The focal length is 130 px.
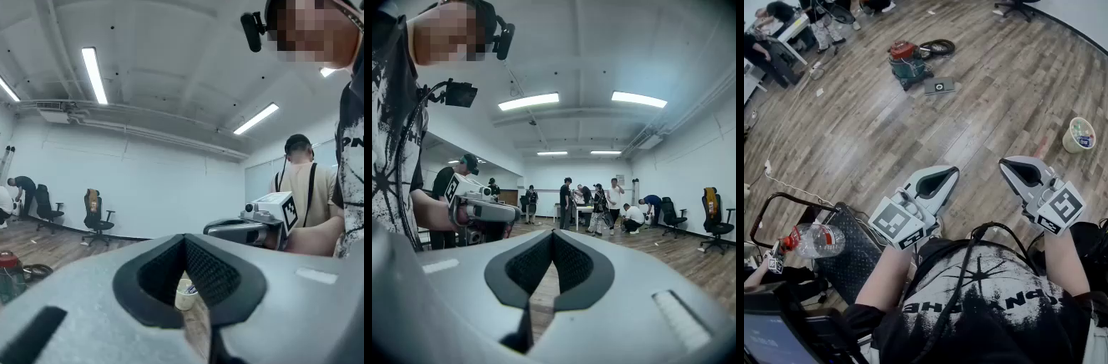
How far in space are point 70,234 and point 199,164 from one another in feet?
13.388

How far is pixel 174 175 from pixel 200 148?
1140 mm

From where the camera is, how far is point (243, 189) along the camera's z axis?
14.378ft

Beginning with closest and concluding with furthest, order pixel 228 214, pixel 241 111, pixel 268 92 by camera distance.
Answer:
pixel 268 92, pixel 241 111, pixel 228 214

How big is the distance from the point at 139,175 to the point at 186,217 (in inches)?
70.83

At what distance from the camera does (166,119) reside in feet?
11.838

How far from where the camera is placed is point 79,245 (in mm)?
1997

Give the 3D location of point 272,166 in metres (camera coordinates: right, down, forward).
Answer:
(2.632, -0.421, 3.198)

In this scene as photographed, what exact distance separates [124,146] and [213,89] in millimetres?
2871

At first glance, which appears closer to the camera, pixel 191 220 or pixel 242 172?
pixel 191 220

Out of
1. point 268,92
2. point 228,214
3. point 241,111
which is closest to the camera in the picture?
point 268,92

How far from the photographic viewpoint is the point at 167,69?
2.196 metres

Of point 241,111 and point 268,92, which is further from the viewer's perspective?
point 241,111

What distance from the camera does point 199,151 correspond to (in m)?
4.073

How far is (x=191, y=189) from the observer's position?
148.83 inches

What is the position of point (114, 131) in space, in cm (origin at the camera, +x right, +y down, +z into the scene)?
(-203.3, -149.0, 331.5)

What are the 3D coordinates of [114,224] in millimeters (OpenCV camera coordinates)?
(-1748, 1143, 3004)

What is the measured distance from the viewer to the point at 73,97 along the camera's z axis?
2371 millimetres

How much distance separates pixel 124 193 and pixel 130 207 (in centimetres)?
40.9

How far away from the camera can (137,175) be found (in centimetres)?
336.5

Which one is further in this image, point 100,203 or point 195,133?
point 195,133

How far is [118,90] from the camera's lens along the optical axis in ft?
8.710

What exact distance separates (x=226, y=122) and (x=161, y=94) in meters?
2.200
